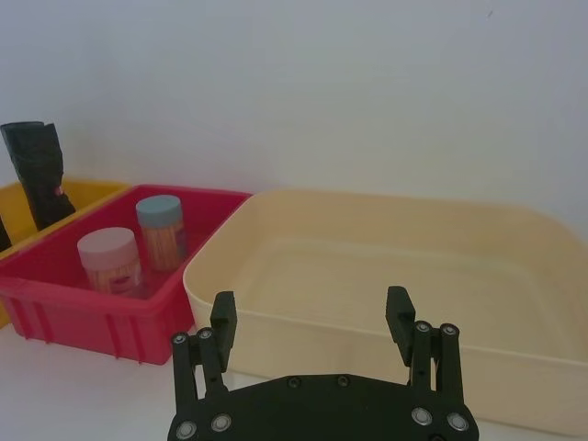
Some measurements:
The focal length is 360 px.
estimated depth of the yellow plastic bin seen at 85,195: 52.4cm
